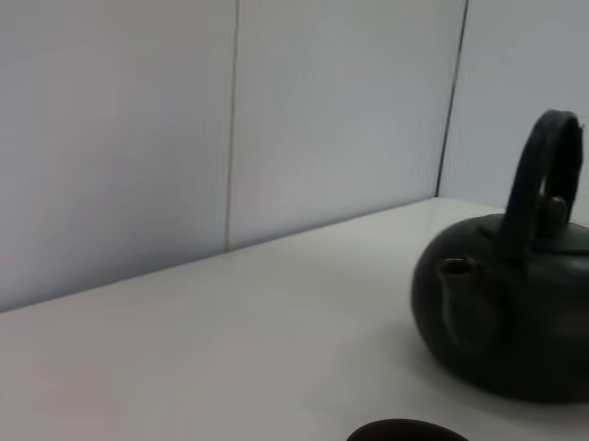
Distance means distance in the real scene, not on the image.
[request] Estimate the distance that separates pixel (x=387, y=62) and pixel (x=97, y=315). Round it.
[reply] Close to 18 inches.
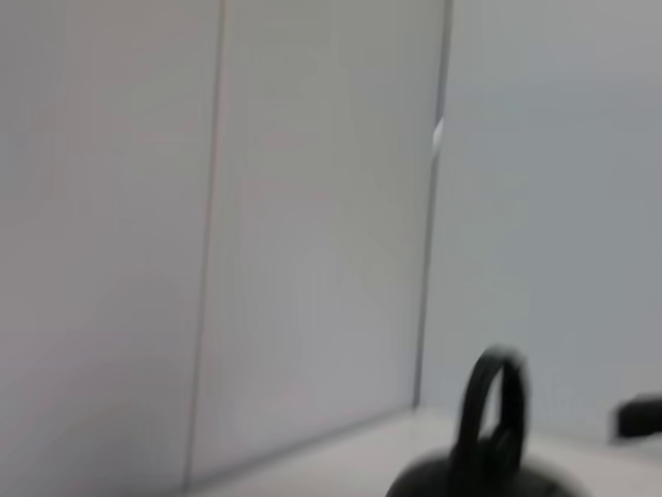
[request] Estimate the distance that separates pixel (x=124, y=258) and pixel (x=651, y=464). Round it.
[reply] Close to 24 inches.
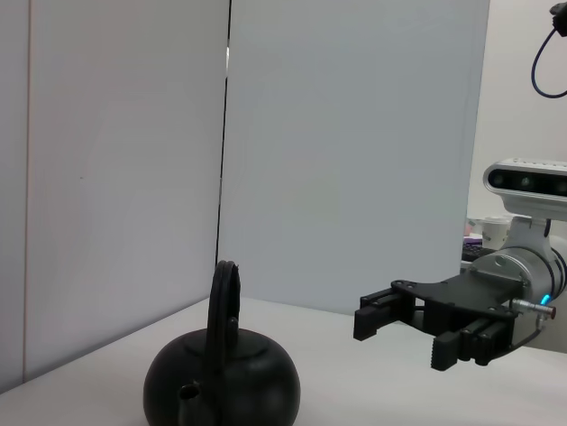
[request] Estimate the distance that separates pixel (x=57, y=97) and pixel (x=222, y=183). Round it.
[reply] Close to 16 inches.
